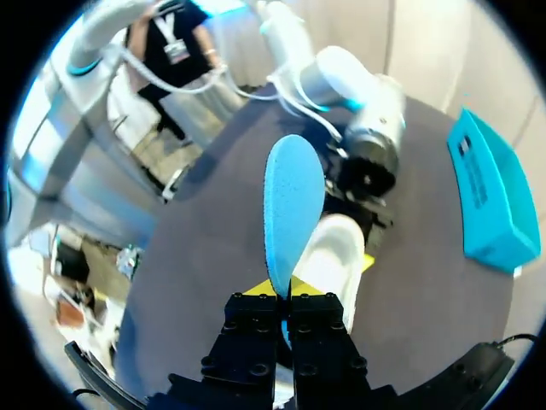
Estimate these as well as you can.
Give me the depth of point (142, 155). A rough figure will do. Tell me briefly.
Estimated at 177cm.
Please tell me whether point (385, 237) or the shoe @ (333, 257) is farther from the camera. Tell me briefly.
Point (385, 237), I'd say.
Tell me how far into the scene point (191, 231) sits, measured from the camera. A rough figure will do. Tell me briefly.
It's roughly 31cm from the lens.
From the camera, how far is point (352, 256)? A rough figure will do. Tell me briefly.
Depth: 16cm.
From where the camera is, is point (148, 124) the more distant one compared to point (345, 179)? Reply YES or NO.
YES.
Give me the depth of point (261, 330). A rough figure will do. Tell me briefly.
I'd estimate 7cm.
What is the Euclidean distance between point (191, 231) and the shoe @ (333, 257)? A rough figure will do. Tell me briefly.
Around 27cm.
